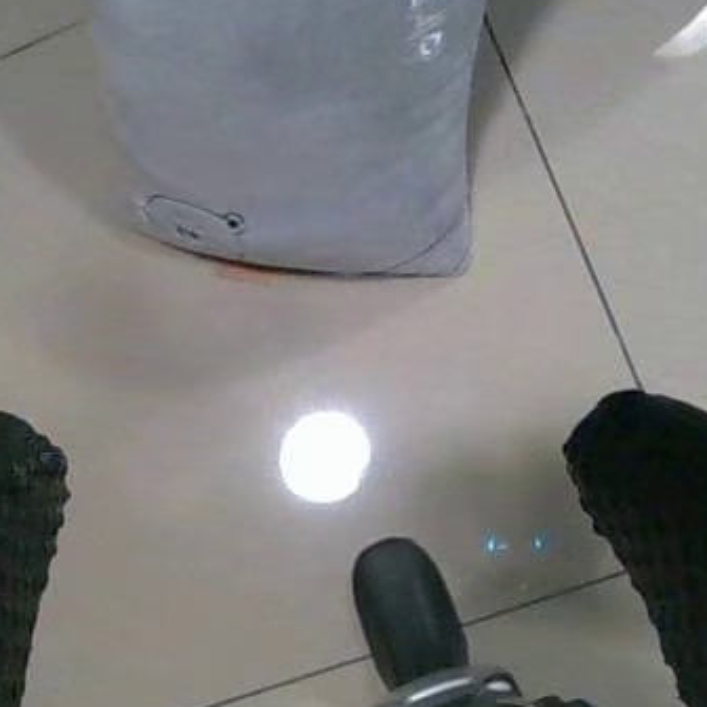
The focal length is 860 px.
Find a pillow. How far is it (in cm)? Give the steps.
Pixel: (283, 78)
Edges: (106, 83), (472, 83)
Apparent size = 472 − 106 = 366 px
Real size ≈ 22.7 cm
Distance from the camera = focal length × real size ÷ apparent size = 860 × 22.7 ÷ 366 = 53.3 cm
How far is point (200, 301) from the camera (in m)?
0.682
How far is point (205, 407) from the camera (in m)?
0.683
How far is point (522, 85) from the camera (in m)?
0.660
